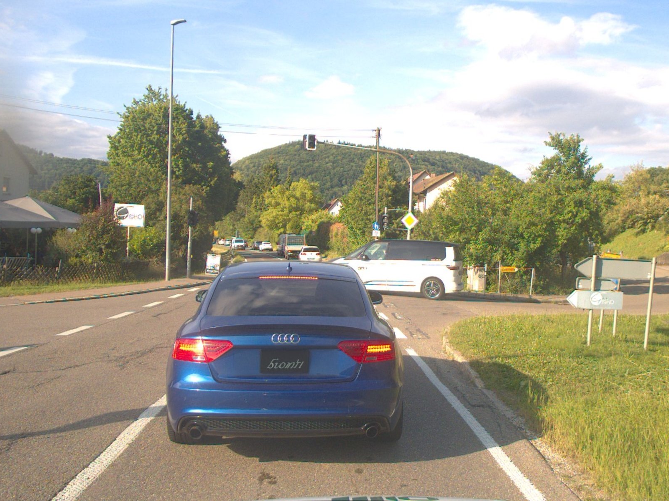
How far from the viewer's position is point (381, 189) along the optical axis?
52.6 meters

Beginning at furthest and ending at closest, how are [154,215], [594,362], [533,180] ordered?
[154,215], [533,180], [594,362]

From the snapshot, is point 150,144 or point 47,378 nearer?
point 47,378

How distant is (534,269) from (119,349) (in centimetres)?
2059

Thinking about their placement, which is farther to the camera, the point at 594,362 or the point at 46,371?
the point at 594,362

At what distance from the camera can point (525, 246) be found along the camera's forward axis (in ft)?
87.3

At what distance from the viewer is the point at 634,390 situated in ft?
23.8

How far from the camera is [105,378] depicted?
8.05 meters

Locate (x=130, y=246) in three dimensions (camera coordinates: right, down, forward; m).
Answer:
(-9.82, -0.17, 32.68)

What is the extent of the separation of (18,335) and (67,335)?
1023mm

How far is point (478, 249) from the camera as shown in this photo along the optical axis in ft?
90.4

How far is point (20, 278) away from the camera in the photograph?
89.1ft

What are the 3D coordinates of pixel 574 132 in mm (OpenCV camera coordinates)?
(10191, -4767, 28431)

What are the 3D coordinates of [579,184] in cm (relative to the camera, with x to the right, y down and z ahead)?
(1035, -267, 2824)

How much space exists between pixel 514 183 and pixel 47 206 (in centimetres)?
2589

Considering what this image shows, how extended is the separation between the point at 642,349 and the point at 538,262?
15816 mm

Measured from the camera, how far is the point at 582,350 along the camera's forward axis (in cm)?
1050

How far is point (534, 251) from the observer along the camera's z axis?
27.2 meters

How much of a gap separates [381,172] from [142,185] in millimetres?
19099

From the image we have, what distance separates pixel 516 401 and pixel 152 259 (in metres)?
34.2

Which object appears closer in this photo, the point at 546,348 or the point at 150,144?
the point at 546,348

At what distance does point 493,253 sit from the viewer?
2762 cm

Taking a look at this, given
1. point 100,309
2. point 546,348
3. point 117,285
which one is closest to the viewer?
point 546,348
